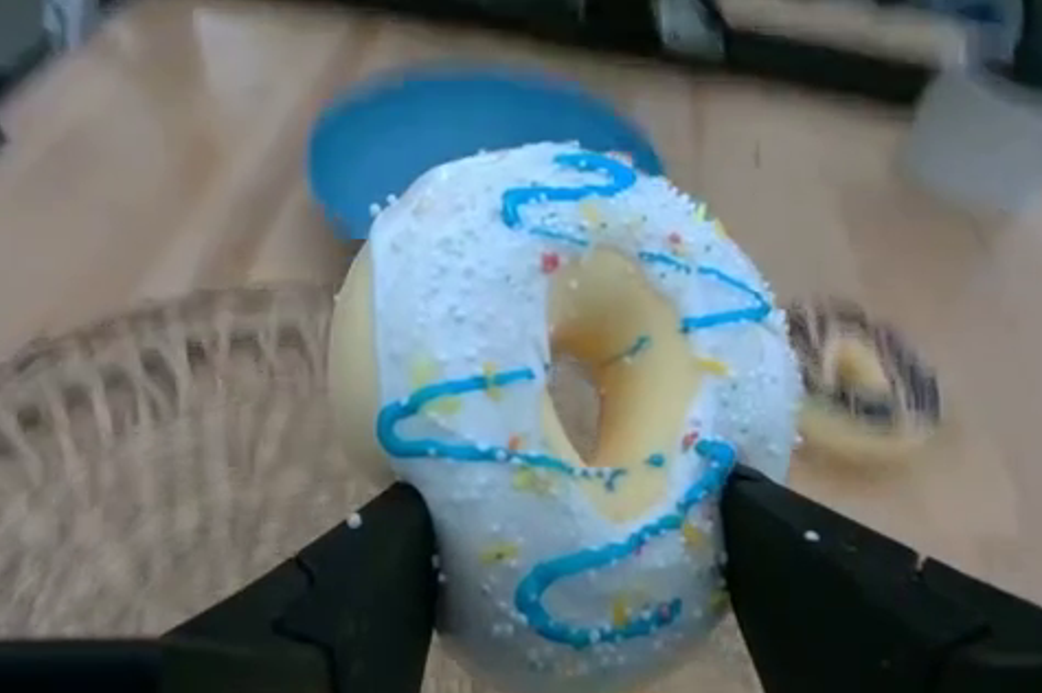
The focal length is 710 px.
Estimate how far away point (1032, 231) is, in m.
0.455
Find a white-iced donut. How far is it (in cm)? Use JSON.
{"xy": [540, 257], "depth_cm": 9.9}
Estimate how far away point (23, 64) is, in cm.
43.4
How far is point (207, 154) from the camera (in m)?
0.399
